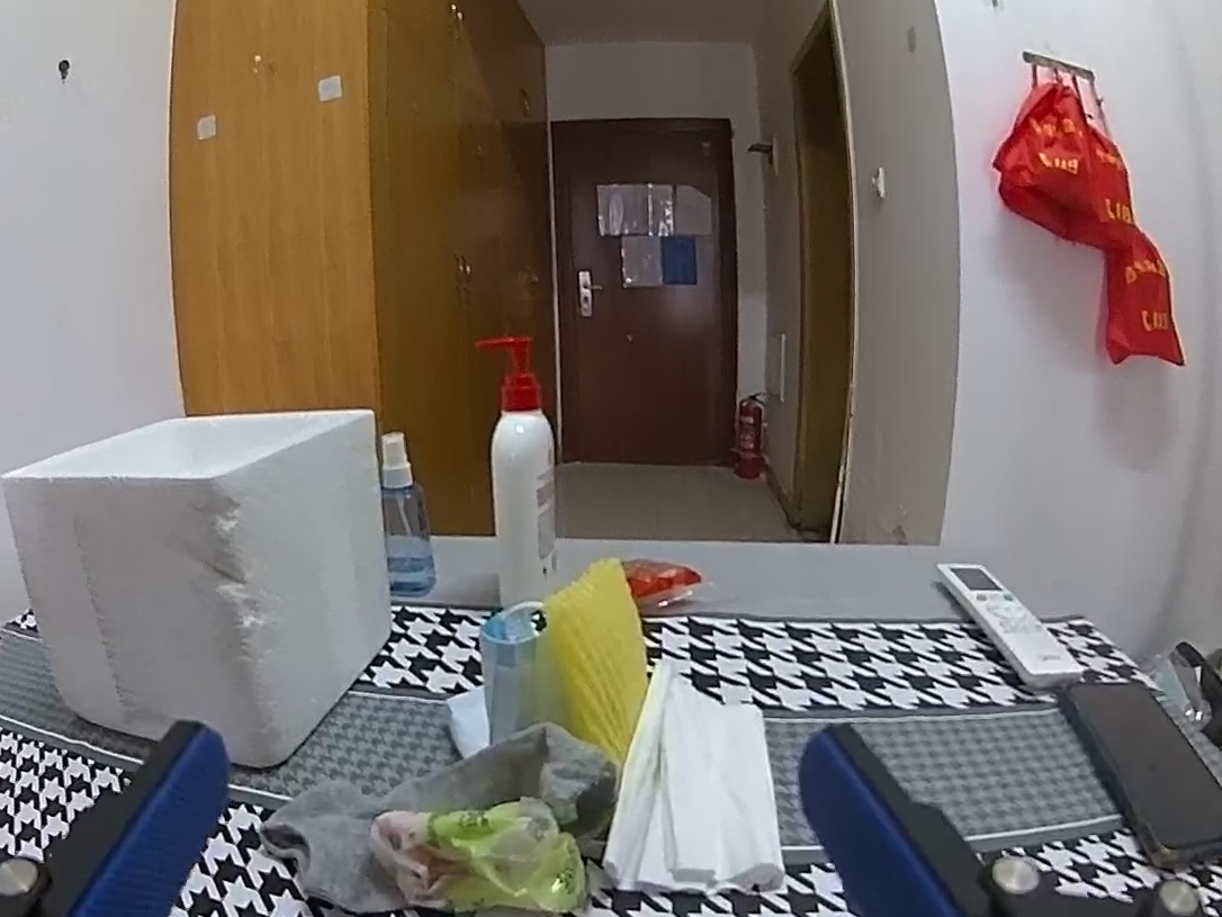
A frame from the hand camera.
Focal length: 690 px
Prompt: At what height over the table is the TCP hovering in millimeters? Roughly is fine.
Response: The drop is 149mm.

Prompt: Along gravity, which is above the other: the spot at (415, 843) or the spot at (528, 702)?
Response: It's the spot at (528, 702).

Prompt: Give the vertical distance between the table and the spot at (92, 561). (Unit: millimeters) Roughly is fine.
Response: Its height is 115mm.

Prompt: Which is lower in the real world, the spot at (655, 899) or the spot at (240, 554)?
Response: The spot at (655, 899) is lower.

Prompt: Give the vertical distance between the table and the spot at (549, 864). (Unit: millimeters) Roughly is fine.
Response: Its height is 41mm.

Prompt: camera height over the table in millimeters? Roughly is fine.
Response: It's 226mm up.

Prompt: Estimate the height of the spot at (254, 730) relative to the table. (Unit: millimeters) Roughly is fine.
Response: It's 27mm up.

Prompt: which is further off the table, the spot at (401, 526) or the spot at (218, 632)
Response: It's the spot at (218, 632).

